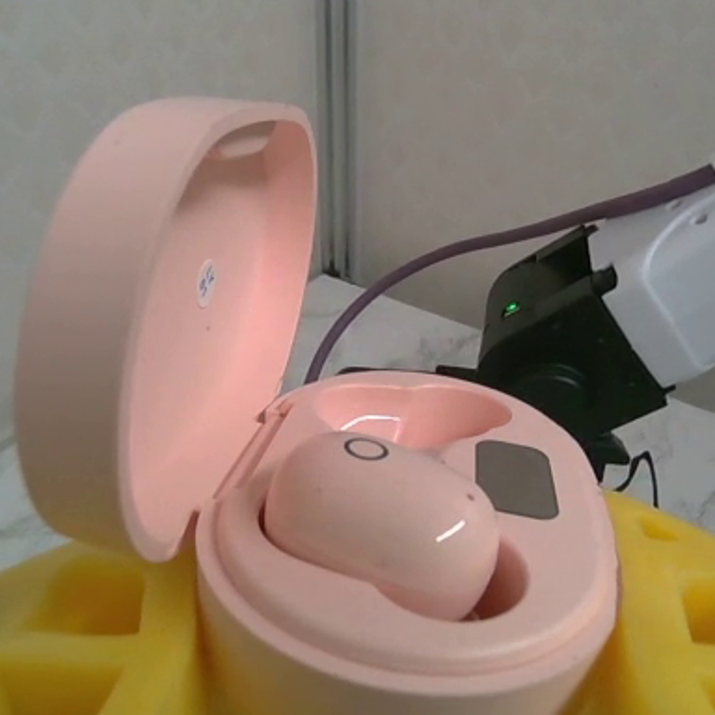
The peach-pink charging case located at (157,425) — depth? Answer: approx. 7.1 centimeters
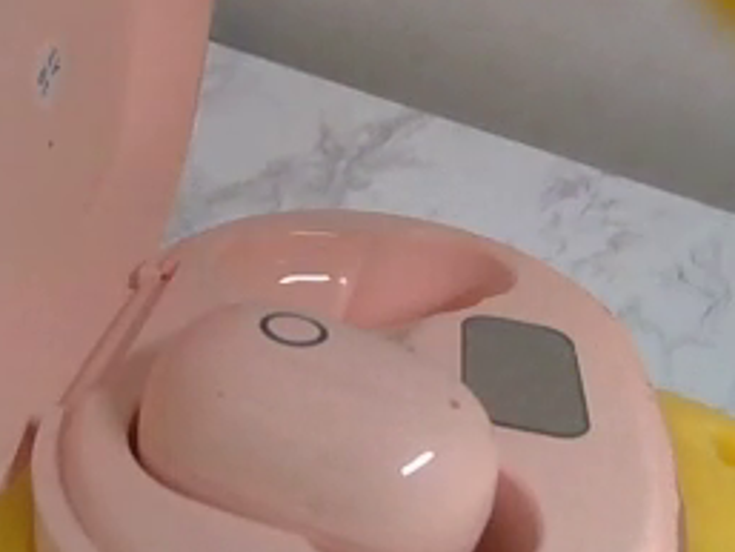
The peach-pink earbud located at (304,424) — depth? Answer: approx. 5.9 centimeters
